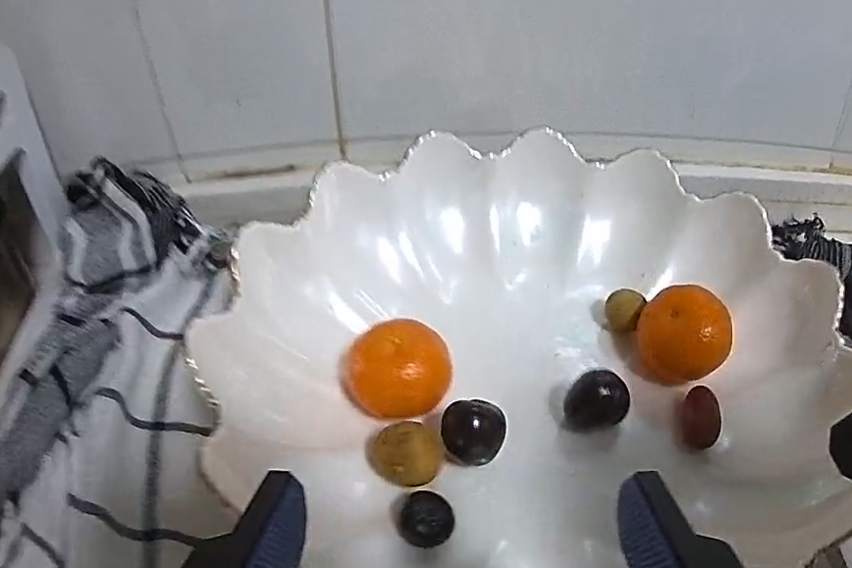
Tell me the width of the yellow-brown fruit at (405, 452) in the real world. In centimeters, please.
3.3 centimeters.
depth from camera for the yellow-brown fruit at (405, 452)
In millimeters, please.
233 millimeters.
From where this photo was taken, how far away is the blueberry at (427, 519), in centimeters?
21.7 centimeters.
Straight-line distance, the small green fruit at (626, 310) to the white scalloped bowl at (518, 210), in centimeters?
8.6 centimeters.
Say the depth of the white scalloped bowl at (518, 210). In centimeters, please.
33.3 centimeters.
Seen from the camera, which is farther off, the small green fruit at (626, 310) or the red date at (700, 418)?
The small green fruit.
